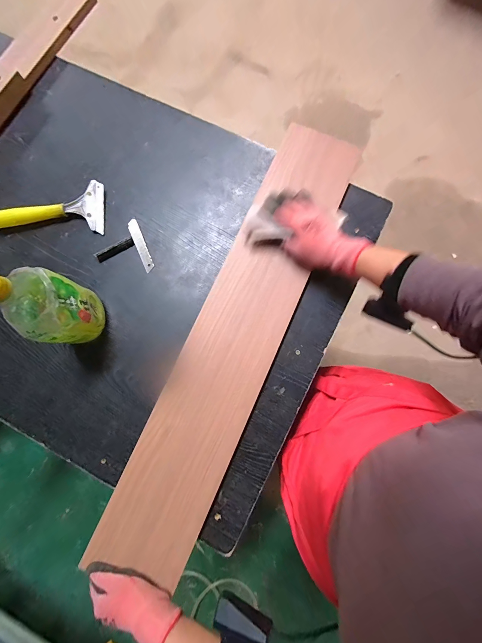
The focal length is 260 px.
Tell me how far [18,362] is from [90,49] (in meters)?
1.98

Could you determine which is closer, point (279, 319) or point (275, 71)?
point (279, 319)

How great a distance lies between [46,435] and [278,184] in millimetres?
608

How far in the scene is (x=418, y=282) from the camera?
0.33 metres

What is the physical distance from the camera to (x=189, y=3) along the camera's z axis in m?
1.56

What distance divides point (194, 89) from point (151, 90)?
25.5cm

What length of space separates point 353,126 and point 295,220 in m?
1.42

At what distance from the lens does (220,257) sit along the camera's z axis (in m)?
0.50

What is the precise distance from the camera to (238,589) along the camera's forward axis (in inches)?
43.55

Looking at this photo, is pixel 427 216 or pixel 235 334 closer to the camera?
pixel 235 334

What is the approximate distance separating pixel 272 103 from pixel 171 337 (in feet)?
5.34

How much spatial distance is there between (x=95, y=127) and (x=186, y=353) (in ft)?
1.68

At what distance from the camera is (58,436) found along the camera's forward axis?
1.476ft

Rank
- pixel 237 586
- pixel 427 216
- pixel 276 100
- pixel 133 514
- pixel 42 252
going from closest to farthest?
1. pixel 133 514
2. pixel 42 252
3. pixel 237 586
4. pixel 427 216
5. pixel 276 100

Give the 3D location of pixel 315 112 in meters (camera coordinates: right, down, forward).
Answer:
(0.398, -1.122, 1.415)

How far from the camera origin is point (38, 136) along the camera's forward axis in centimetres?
55.5

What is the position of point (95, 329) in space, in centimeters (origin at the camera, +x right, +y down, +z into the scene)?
(-24.1, 1.3, 43.8)

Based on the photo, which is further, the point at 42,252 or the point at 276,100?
the point at 276,100

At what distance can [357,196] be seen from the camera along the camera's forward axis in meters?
0.51

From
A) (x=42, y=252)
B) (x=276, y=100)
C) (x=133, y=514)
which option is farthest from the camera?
(x=276, y=100)

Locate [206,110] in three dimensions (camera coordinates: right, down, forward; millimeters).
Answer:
(-202, -1229, 1538)

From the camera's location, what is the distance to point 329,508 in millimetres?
320

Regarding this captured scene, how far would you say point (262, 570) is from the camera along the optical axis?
3.632 feet
